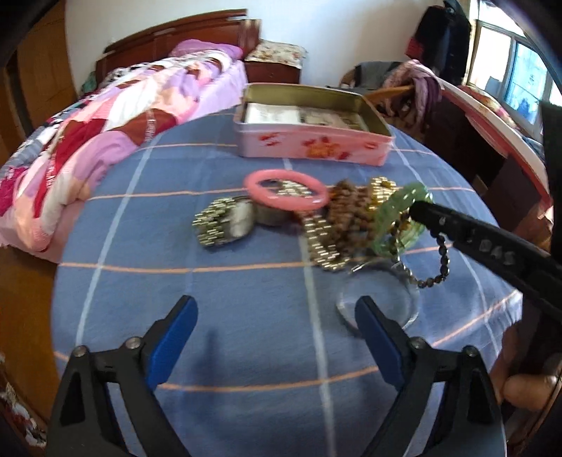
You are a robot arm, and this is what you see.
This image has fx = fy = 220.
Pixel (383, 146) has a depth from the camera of 225 millimetres.
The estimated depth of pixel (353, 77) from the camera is 1090 millimetres.
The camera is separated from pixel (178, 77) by 627 millimetres.
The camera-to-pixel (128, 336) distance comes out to 117 millimetres.
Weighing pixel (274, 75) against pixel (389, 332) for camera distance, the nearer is pixel (389, 332).
